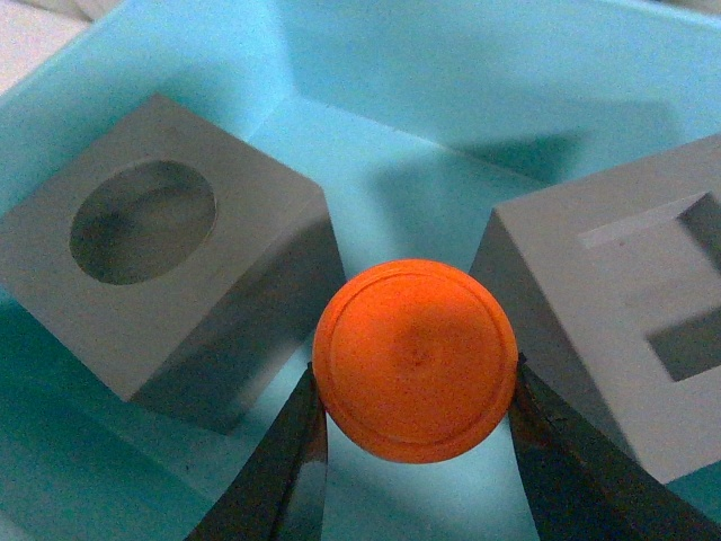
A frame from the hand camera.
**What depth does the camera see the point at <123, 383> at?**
Around 5.1 in.

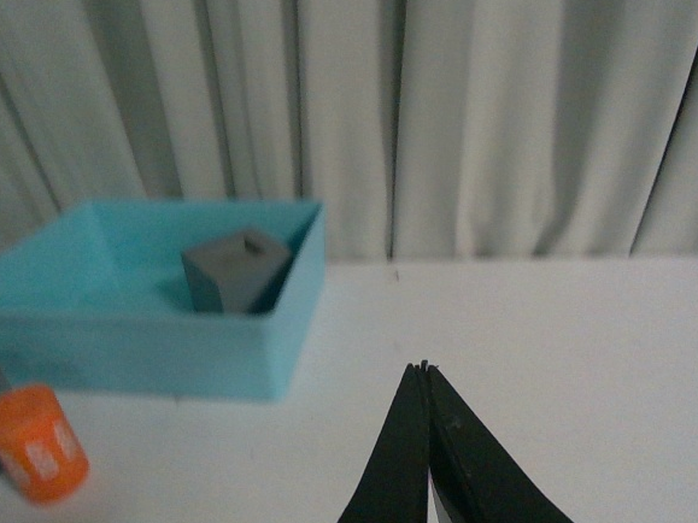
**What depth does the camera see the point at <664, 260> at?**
Around 24.9 in.

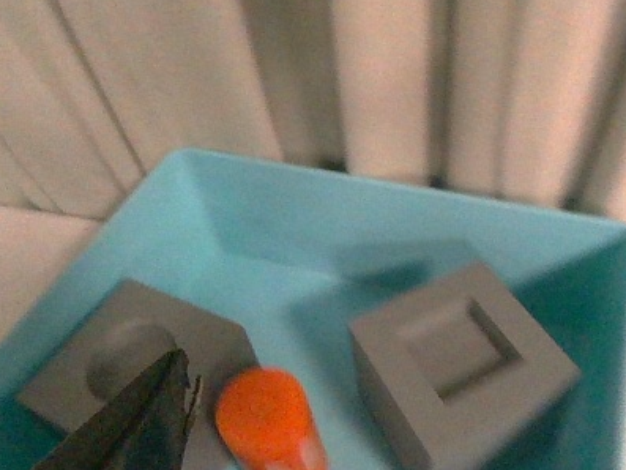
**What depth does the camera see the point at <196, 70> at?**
Around 15.5 in.

